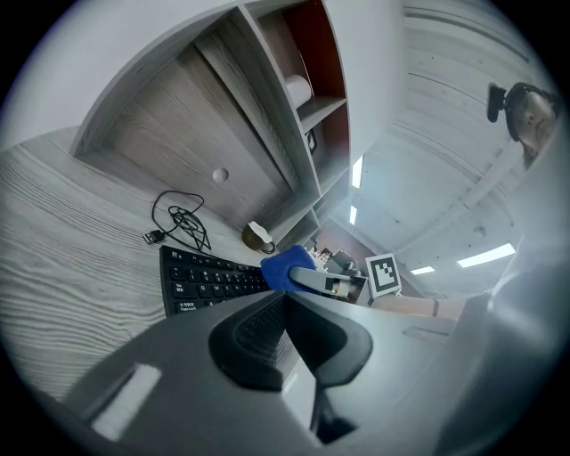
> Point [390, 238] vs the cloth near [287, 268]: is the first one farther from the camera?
yes
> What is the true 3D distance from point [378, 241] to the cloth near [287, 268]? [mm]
5352mm
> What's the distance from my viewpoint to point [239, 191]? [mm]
459mm
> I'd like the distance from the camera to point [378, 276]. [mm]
181mm
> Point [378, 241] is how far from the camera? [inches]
169.5in
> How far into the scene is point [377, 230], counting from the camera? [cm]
386.5cm
